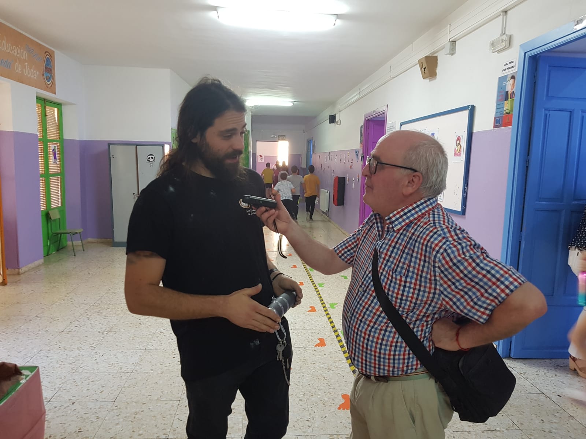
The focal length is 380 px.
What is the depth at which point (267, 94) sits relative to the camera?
357 inches

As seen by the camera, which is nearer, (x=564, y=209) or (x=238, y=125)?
(x=238, y=125)

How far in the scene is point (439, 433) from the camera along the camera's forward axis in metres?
1.24

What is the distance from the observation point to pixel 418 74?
15.4ft

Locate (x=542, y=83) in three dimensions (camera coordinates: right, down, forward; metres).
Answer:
(1.78, -0.97, 2.74)

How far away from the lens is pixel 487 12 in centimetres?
321

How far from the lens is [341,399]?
8.13ft

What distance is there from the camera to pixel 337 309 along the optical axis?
4023 millimetres

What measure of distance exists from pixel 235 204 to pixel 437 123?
134 inches

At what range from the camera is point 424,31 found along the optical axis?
443cm

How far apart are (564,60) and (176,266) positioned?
3.03 meters

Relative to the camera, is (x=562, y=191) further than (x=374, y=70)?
No

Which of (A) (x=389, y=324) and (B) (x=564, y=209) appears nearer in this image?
(A) (x=389, y=324)

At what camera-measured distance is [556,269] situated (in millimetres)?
2941

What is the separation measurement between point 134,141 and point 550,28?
6.22 meters

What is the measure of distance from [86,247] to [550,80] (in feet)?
22.5

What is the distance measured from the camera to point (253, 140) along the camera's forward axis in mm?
15727

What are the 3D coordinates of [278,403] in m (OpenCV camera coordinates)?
(-0.05, 0.70, 1.46)

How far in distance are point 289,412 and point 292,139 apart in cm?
1430

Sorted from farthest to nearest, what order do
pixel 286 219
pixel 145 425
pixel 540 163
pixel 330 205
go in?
1. pixel 330 205
2. pixel 540 163
3. pixel 145 425
4. pixel 286 219

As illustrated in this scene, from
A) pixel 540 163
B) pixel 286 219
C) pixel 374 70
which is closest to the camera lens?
pixel 286 219

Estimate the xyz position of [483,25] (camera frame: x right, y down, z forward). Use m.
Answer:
(1.66, -1.68, 3.33)

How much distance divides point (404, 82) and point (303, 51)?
145 centimetres
